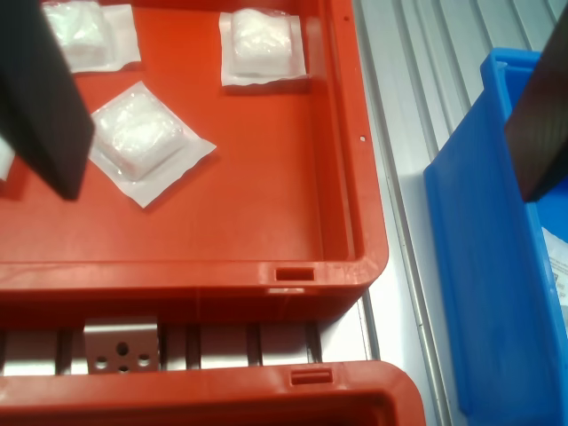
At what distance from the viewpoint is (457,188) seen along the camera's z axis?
37.9cm

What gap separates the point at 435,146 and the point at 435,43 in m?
0.115

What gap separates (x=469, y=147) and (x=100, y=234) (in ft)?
0.842

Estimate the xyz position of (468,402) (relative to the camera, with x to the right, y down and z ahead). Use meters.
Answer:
(0.119, 0.127, 0.355)

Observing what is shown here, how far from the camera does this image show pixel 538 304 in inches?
10.85

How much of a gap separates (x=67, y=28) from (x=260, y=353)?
28.3cm

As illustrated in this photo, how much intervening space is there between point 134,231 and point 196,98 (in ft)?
0.406

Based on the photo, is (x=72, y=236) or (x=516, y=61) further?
(x=72, y=236)

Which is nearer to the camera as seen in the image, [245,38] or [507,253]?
[507,253]

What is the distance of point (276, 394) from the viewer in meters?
0.270

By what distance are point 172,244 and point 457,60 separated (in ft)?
1.013

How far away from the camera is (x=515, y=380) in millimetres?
301

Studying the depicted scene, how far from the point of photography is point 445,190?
1.303ft

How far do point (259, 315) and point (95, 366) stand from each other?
101 mm

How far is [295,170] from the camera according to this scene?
0.420 metres

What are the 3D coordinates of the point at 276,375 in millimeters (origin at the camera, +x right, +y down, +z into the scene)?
(-4, 85, 274)

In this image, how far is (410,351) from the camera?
372 millimetres

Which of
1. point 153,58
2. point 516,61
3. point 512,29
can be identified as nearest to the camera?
point 516,61

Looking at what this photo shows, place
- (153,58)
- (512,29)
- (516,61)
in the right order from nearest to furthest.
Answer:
1. (516,61)
2. (153,58)
3. (512,29)

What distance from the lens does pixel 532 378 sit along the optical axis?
283 millimetres

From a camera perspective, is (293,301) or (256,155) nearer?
(293,301)

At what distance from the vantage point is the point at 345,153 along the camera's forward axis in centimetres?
34.9

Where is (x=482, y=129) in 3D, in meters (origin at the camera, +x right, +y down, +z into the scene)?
(0.125, -0.050, 0.345)
